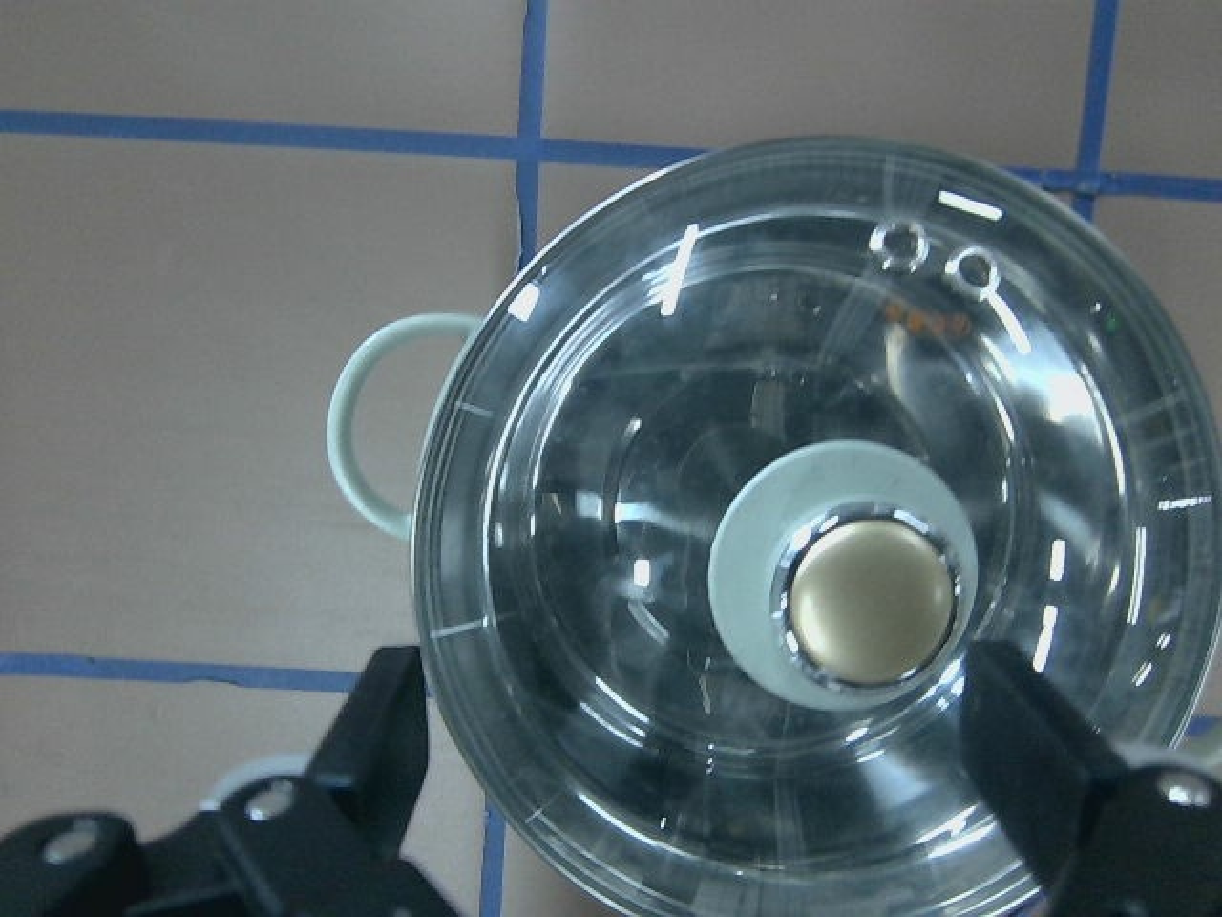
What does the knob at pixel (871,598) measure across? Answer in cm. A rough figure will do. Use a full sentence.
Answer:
To grasp the knob at pixel (871,598), the gripper must open about 4 cm.
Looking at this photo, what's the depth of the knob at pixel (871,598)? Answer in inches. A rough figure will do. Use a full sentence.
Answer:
The camera sees the knob at pixel (871,598) at a depth of 8 in.
